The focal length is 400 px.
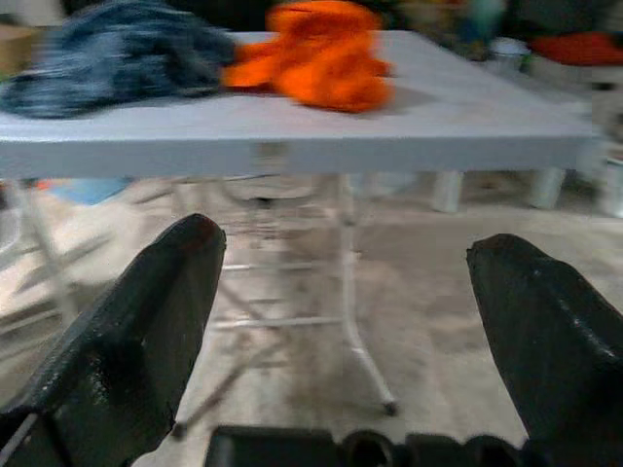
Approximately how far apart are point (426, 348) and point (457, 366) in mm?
87

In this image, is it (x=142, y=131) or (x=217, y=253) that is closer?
(x=217, y=253)

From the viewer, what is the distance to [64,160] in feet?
1.313

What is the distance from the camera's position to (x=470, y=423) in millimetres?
910

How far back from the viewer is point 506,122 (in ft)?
1.488

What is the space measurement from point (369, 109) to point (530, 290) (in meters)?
0.416

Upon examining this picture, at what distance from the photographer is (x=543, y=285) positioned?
0.072 m

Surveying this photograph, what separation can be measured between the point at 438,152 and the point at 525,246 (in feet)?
1.159

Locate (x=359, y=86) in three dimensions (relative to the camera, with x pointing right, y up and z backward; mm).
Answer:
(53, 162, -439)

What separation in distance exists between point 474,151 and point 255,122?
24.0 cm

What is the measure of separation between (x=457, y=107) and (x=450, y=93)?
62 millimetres

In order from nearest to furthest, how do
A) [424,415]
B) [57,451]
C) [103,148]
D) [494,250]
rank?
[57,451], [494,250], [103,148], [424,415]

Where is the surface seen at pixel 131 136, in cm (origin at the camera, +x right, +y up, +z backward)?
(-18.3, 9.7, -40.2)

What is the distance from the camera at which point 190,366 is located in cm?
8.2

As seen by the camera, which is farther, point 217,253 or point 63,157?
point 63,157

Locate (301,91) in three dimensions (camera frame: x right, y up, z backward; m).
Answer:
(-0.013, 0.171, -0.481)

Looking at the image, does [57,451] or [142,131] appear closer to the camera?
[57,451]

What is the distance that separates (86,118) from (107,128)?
1.87 inches

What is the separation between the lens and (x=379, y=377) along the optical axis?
95.2 centimetres

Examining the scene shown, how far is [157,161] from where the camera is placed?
406mm

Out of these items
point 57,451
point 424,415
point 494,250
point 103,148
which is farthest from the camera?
point 424,415

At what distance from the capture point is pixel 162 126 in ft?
1.391

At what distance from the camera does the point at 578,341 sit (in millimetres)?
63
